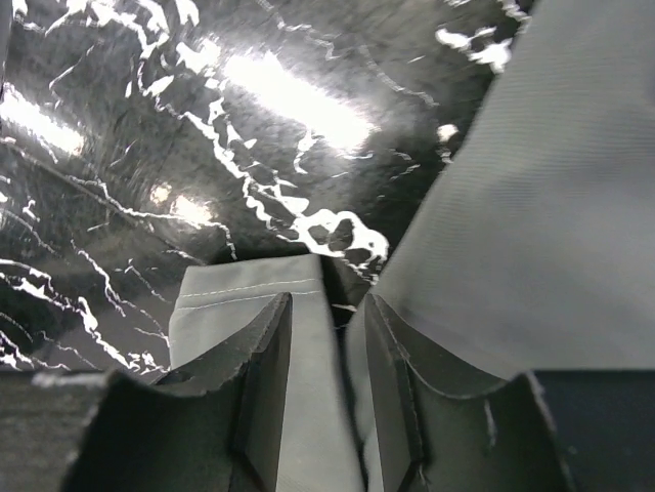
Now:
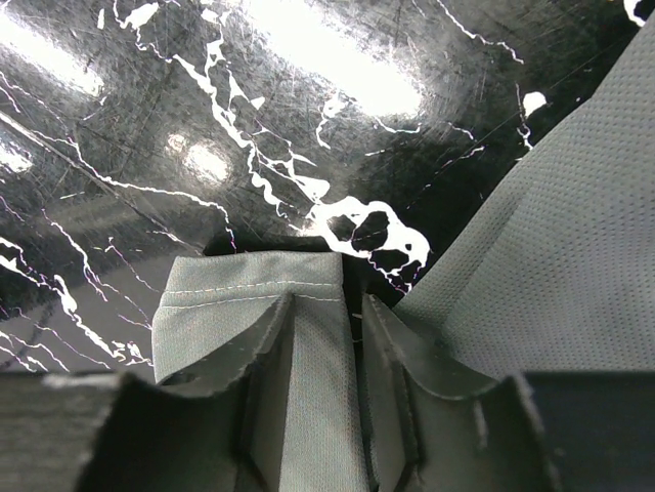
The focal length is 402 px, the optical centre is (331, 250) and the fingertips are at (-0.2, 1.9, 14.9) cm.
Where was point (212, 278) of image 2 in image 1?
[216, 282]
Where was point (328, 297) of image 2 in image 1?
[311, 291]
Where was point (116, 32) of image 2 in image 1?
[140, 98]
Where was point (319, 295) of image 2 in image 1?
[305, 290]
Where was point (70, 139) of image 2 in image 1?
[99, 181]
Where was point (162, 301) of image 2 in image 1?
[176, 304]
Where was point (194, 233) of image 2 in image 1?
[202, 249]
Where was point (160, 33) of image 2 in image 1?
[174, 97]
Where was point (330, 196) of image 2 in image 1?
[308, 210]
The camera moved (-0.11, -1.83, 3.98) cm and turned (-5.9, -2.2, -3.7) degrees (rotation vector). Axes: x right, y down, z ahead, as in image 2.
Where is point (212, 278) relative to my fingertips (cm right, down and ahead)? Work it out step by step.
Match in image 1: (216, 282)
Lens distortion: small
Corrected for the turn = (216, 282) rotated by (5.9, 2.2, 3.7) degrees = (232, 234)
Disparity in y = 234 − 278 = -44 px
Pixels from centre = 234 − 250 = -16 px
Depth = (focal length × move down − pixels from centre × move ahead) / disparity = (402 × (-1.83) − (-16) × 3.98) / (-44) = (-735.66 − (-63.68)) / (-44) = -671.98 / (-44) = 15.3 cm
Right of the camera = (x − centre x) × depth / focal length = (212 − 331) × 15.3 / 402 = -4.5 cm
Down from the camera = (y − centre y) × depth / focal length = (278 − 250) × 15.3 / 402 = 1.1 cm
From the fingertips = (right, down, depth) − fingertips = (-4.5, 1.1, 15.3) − (-0.2, 1.9, 14.9) = (-4.3, -0.8, 0.4) cm
Is that point where the fingertips would close? maybe
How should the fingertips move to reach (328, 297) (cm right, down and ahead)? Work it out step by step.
Match in image 1: (311, 291)
Lens distortion: small
Corrected for the turn = (311, 291) rotated by (5.9, 2.2, 3.7) degrees = (325, 249)
Disparity in y = 249 − 297 = -48 px
Pixels from centre = 249 − 250 = -1 px
Depth = (focal length × move down − pixels from centre × move ahead) / disparity = (402 × (-1.83) − (-1) × 3.98) / (-48) = (-735.66 − (-3.98)) / (-48) = -731.68 / (-48) = 15.2 cm
Right of the camera = (x − centre x) × depth / focal length = (328 − 331) × 15.2 / 402 = -0.1 cm
Down from the camera = (y − centre y) × depth / focal length = (297 − 250) × 15.2 / 402 = 1.8 cm
From the fingertips = (right, down, depth) − fingertips = (-0.1, 1.8, 15.2) − (-0.2, 1.9, 14.9) = (0.1, -0.1, 0.3) cm
Is that point where the fingertips would close? yes
